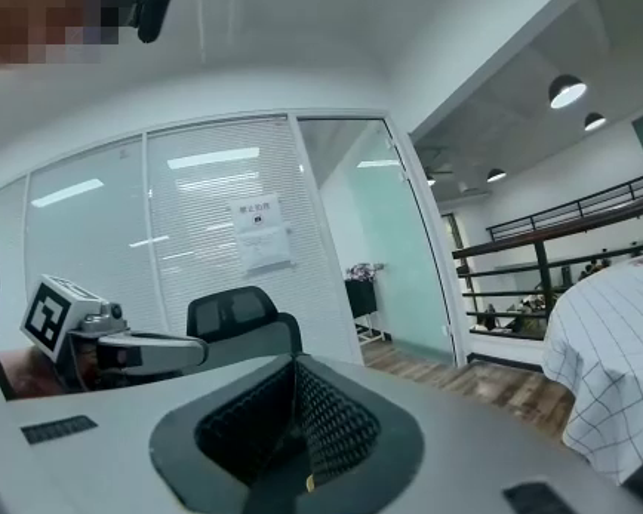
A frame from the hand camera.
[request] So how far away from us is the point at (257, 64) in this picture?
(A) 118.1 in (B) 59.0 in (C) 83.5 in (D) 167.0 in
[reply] B
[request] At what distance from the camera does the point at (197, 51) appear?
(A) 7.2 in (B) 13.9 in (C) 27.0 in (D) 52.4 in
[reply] D
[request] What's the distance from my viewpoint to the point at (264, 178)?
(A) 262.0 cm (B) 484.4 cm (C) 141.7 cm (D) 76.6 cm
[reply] C
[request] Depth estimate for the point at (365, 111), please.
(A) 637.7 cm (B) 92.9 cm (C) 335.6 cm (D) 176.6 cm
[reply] D
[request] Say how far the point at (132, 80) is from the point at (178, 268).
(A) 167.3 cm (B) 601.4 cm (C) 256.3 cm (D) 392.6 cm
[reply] A
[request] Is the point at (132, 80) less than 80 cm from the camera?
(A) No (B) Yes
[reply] A
